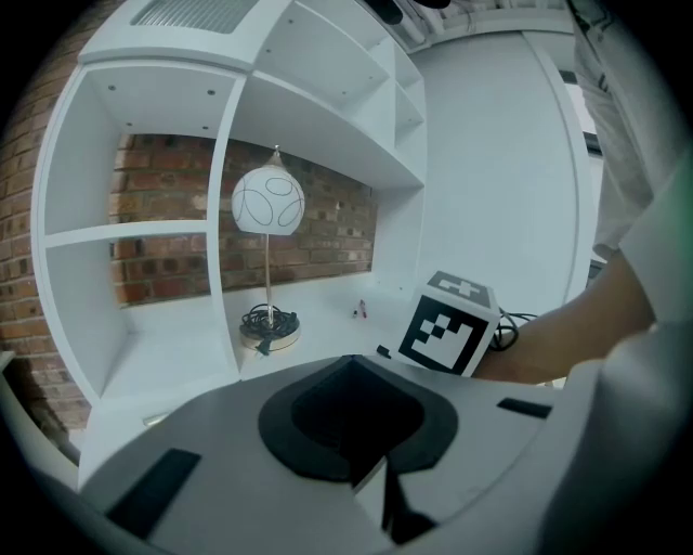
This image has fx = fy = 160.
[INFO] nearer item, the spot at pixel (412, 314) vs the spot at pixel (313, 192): spot at pixel (412, 314)
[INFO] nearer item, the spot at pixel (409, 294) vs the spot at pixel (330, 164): spot at pixel (330, 164)
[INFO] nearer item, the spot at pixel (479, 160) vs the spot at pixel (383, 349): spot at pixel (383, 349)
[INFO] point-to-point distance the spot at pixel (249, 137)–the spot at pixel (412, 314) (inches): 21
